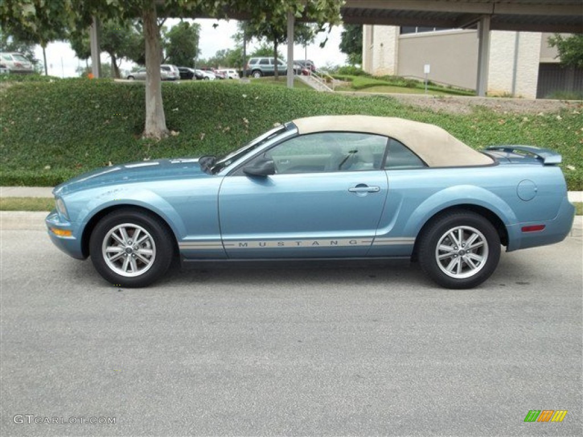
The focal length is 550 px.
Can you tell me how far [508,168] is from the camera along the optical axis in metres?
5.17

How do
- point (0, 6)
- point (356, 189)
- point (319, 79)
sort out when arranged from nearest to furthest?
point (356, 189) → point (0, 6) → point (319, 79)

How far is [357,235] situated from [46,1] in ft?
17.9

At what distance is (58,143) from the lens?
1120 centimetres

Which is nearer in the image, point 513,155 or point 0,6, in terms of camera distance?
point 513,155

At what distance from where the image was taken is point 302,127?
5312mm

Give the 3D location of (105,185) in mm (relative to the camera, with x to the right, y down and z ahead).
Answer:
(-1717, -308, 5082)

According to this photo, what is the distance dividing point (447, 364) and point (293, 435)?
1316mm

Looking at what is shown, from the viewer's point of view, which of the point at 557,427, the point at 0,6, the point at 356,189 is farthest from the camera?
the point at 0,6

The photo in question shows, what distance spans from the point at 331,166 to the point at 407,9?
1527 cm

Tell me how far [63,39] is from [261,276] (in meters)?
35.1

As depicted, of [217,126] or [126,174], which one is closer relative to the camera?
[126,174]

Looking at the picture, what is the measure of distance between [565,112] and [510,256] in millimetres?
8609

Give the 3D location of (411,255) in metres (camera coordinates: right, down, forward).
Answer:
(1.13, 0.35, 5.20)

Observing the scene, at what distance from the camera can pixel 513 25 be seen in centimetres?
2153

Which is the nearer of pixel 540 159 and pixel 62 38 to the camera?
pixel 540 159

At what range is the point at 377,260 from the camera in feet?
17.0

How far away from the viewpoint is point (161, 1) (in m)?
13.5

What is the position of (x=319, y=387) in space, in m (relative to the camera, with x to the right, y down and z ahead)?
(0.17, 1.05, 3.42)

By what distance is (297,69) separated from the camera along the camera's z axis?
125 ft

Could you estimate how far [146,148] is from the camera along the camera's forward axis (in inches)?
431

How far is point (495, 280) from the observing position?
5520 mm

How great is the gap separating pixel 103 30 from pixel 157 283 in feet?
124
